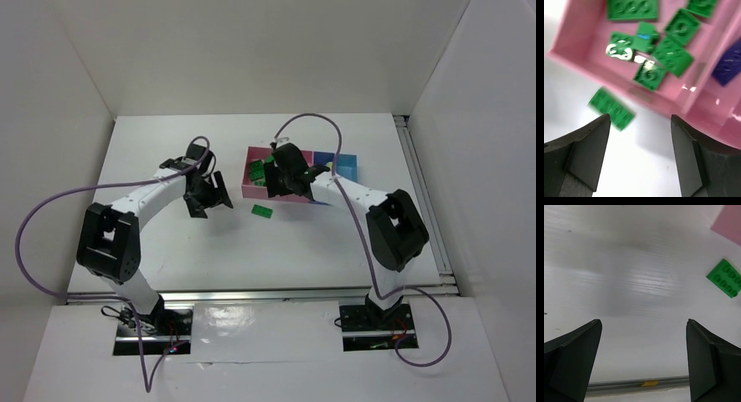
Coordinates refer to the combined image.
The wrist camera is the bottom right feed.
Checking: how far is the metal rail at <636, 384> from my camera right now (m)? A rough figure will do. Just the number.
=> 0.35
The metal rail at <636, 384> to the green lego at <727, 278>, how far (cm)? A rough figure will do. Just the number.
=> 28
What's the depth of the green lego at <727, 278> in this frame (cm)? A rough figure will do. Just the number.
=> 22
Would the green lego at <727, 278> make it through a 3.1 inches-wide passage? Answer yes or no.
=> yes
